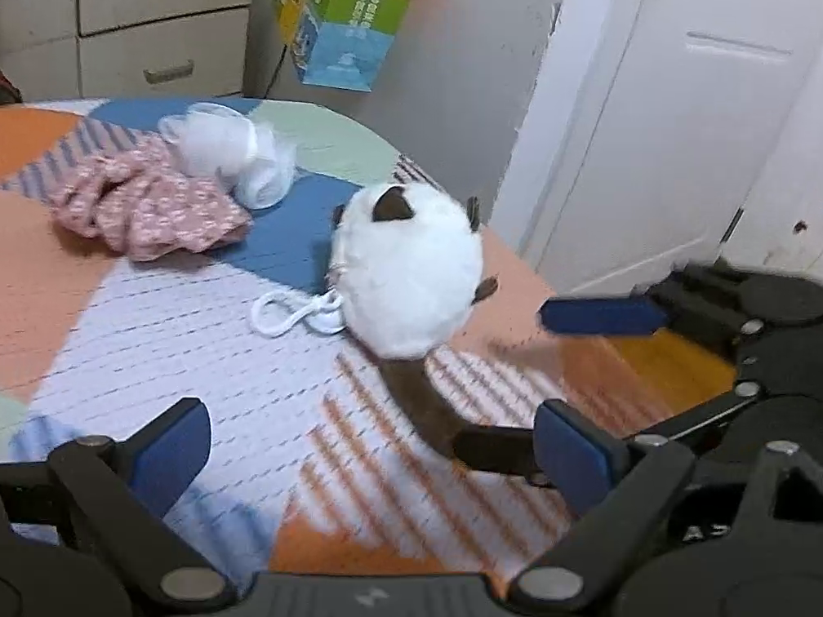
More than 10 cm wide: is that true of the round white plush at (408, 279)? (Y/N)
N.
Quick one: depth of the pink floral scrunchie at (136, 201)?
About 27.3 cm.
